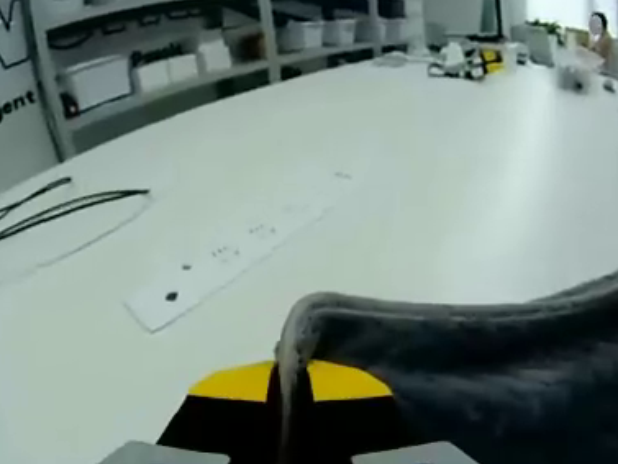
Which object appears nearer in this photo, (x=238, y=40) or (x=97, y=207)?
(x=97, y=207)

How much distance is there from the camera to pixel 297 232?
30.7 cm

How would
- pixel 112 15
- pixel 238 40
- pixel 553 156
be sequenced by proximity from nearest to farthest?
pixel 553 156
pixel 112 15
pixel 238 40

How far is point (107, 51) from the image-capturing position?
73.84 inches

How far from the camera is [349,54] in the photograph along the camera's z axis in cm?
353.8

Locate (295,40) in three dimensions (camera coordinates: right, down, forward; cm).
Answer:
(-9.3, -162.5, 264.6)

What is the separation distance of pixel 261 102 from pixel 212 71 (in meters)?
1.681

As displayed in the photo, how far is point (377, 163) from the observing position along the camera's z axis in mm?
415

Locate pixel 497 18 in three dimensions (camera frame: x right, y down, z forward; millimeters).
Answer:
(1131, -1206, 1533)

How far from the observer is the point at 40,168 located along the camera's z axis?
69.53 inches

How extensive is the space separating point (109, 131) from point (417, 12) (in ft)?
13.775

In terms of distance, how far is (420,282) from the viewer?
0.778 feet

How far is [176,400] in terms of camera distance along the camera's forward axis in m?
0.172

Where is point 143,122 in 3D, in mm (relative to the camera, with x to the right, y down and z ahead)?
(-1175, -772, 2193)

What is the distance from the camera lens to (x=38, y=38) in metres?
1.076

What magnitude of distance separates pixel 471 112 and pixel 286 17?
308.9 cm

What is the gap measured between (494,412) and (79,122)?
6.526 feet

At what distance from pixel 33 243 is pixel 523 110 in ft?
2.831

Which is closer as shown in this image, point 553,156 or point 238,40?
point 553,156

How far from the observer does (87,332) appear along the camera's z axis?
0.216 metres

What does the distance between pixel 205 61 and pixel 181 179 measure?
2109 mm

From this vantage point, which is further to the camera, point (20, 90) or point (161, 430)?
point (20, 90)

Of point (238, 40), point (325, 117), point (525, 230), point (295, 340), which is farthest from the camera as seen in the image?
point (238, 40)
